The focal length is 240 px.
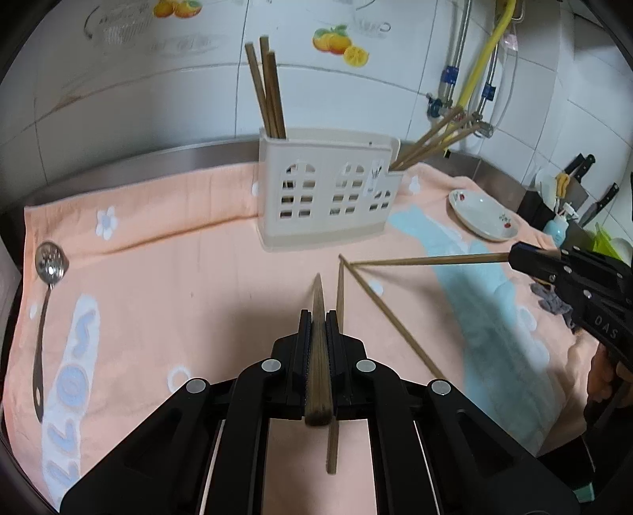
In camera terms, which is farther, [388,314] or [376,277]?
[376,277]

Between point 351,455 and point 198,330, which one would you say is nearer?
point 351,455

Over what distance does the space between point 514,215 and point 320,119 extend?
19.50 inches

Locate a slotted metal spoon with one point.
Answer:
(50,262)

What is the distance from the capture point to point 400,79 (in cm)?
33.3

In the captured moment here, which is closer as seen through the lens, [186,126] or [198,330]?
[198,330]

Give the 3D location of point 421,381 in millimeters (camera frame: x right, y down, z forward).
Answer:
(99, 121, 198)

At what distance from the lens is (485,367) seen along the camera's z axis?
21.1cm

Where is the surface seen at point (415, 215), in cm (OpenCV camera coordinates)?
(18.7, -7.9, 43.9)

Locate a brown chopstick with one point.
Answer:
(317, 293)

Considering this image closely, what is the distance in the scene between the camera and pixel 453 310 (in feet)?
0.894

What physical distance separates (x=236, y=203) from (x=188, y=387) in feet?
0.961

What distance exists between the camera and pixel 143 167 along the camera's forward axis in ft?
0.801

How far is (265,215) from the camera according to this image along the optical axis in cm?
27.8

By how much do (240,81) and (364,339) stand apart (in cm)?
35.0

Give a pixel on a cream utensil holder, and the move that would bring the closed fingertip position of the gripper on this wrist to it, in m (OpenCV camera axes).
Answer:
(328, 198), offset (0.012, -0.102, 0.151)

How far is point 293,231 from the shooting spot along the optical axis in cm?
29.8

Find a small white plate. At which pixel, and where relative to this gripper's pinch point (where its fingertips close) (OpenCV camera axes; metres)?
[483, 216], offset (0.388, -0.128, 0.344)

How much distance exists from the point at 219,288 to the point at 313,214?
0.140 m

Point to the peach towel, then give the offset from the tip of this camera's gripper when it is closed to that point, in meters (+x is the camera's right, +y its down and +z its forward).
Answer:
(166, 285), offset (-0.172, -0.001, 0.106)

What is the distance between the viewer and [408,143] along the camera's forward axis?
1.397ft

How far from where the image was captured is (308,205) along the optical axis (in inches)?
10.95
